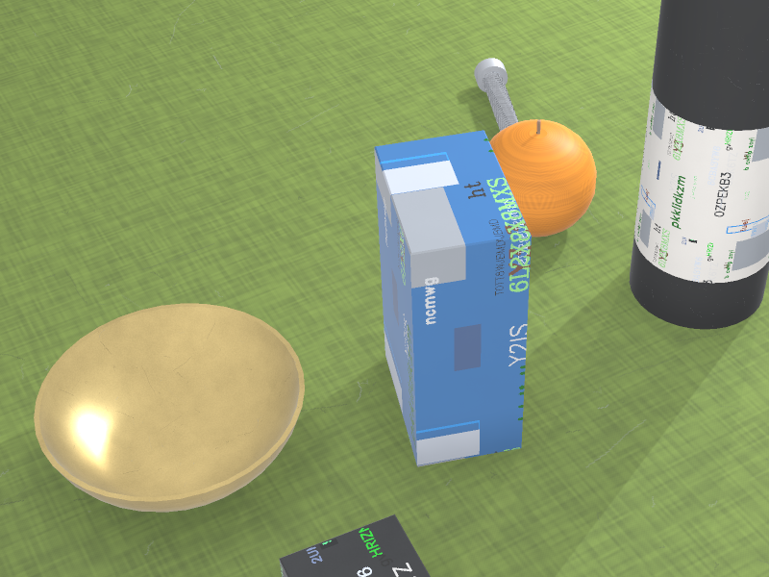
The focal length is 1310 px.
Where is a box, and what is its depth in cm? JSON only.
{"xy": [453, 294], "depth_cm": 67.9}
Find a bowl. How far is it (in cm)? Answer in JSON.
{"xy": [170, 406], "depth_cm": 80.3}
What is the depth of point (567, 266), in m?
0.891
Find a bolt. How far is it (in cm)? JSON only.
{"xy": [496, 90], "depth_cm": 101.8}
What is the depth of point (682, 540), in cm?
71.9
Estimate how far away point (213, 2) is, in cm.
117.3
